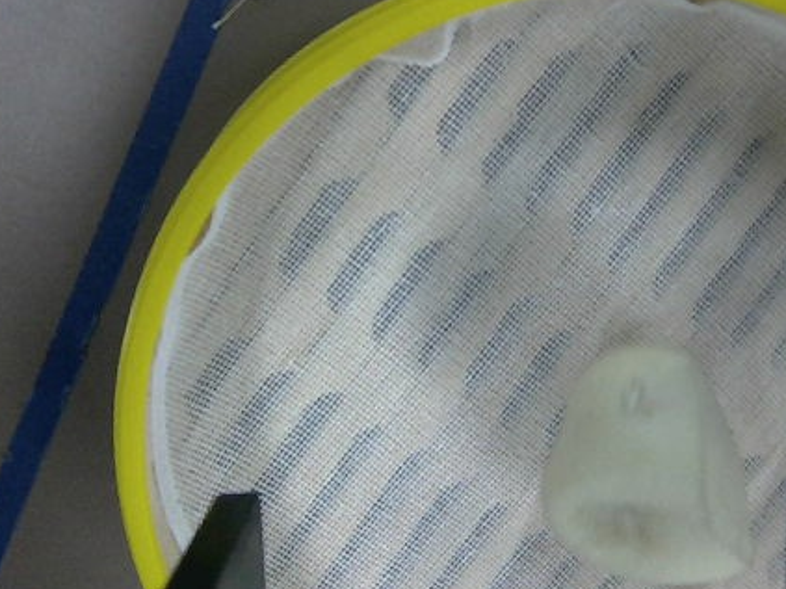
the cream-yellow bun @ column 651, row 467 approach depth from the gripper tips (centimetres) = 7.9
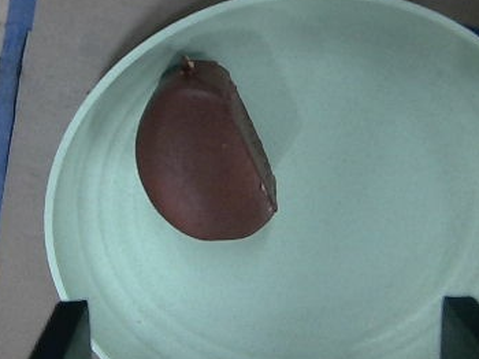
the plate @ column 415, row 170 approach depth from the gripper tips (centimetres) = 9.8
